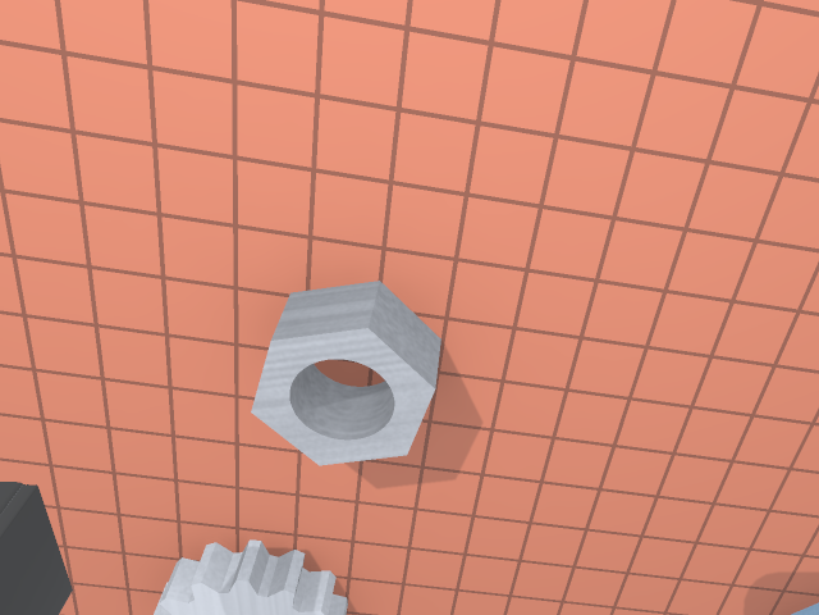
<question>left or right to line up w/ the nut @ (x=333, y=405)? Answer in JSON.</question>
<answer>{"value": "left"}</answer>
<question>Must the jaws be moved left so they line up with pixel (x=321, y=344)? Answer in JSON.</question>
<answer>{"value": true}</answer>
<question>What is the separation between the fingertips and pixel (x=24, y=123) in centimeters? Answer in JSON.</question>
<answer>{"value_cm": 8.8}</answer>
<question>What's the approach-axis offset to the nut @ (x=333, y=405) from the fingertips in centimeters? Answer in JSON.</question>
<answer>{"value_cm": 3.6}</answer>
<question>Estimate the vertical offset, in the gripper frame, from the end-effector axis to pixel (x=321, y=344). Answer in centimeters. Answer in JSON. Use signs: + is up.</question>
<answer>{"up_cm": 1.3}</answer>
